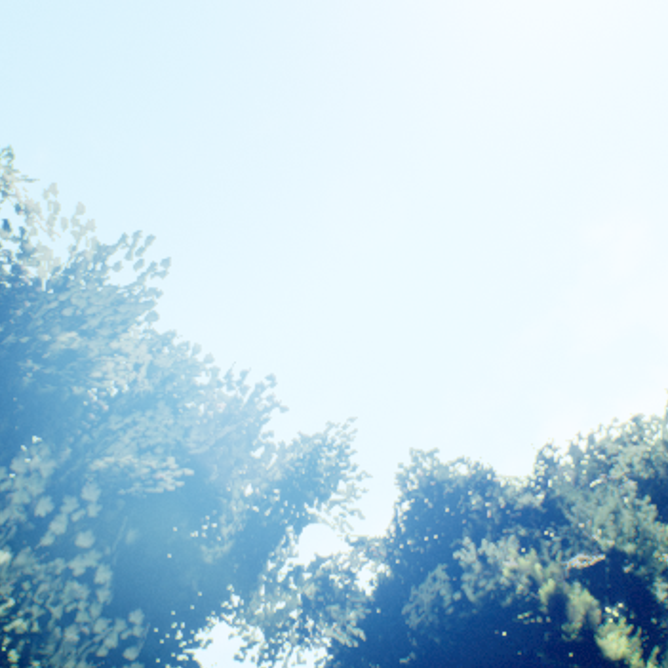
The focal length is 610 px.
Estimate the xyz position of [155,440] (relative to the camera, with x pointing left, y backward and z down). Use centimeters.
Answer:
(641, -2162, 377)

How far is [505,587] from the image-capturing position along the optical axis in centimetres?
4108

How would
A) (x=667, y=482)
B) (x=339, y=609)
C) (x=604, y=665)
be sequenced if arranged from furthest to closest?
(x=667, y=482), (x=604, y=665), (x=339, y=609)

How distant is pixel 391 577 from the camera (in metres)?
52.6

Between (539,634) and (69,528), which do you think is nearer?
(69,528)

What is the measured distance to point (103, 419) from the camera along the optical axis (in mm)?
28693

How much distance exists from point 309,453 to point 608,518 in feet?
83.6

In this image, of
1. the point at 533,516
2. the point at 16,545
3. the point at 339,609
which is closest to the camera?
the point at 16,545

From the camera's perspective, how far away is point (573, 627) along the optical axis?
114ft

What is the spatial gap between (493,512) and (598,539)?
321 inches

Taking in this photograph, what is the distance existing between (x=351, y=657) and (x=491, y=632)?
1022 cm

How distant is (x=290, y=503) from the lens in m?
32.2

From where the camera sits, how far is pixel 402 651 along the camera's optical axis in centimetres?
4259

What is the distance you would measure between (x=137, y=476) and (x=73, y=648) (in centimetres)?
954

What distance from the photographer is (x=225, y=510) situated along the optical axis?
31242 mm

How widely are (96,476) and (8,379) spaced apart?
188 inches

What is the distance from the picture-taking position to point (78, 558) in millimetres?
15730

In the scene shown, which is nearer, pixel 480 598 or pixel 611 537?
pixel 480 598

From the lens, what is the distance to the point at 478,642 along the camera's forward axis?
4166 cm

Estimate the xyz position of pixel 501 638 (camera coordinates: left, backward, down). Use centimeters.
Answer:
(-1078, -4106, 1975)

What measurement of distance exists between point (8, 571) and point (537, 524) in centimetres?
4746

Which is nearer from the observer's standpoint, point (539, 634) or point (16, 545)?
point (16, 545)

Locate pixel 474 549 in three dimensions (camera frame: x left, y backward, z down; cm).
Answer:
(-1034, -4653, 1592)
